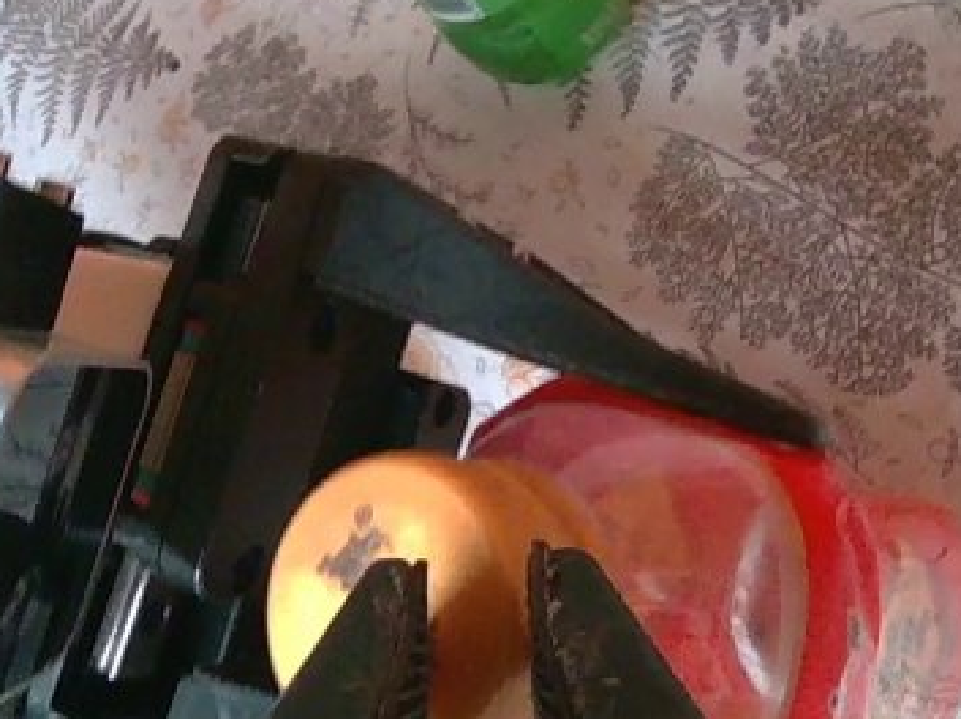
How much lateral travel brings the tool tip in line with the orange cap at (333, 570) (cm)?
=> left: 1.4 cm
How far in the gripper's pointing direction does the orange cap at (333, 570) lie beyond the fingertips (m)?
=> 0.005 m
